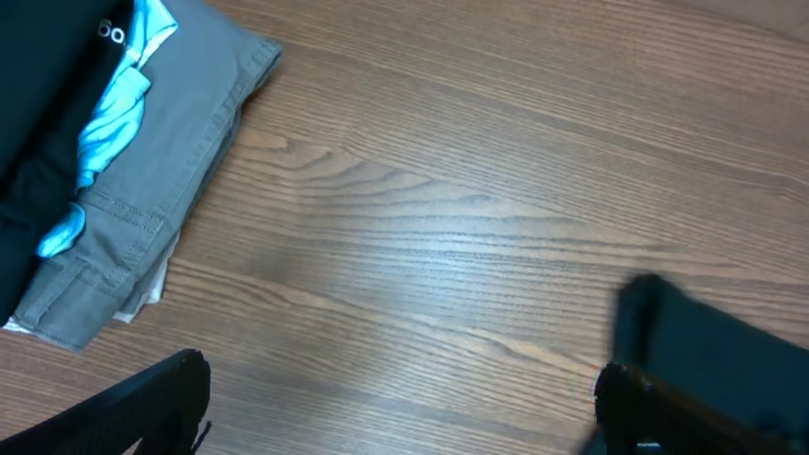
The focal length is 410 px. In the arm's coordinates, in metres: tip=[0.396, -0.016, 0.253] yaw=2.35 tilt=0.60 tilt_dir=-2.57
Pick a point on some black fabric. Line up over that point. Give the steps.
Black fabric: pixel (731, 365)
Going straight down, the gripper lands at: (362, 306)
Offset right in the picture ≈ 0.339 m
Offset up in the picture ≈ -0.055 m
Picture right, in the arm's axes = (cos(yaw), sin(yaw)) = (cos(2.35), sin(2.35)) = (-0.703, 0.711)
Picture up, in the arm's axes = (-sin(yaw), cos(yaw)) = (-0.711, -0.703)
Move = offset right · picture right + offset up · picture up = 0.339 · (-0.703, 0.711) + (-0.055) · (-0.711, -0.703) = (-0.199, 0.280) m
Target = tip + move = (0.396, -0.016) + (-0.199, 0.280) = (0.197, 0.264) m
Distance to move = √((-0.199)² + 0.280²) = 0.344 m
Already lined up (within 0.02 m)? 0.344 ≥ 0.02, so no
